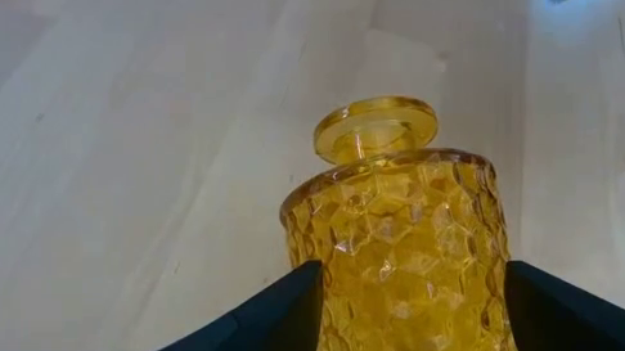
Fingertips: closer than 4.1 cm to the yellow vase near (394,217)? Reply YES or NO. YES.
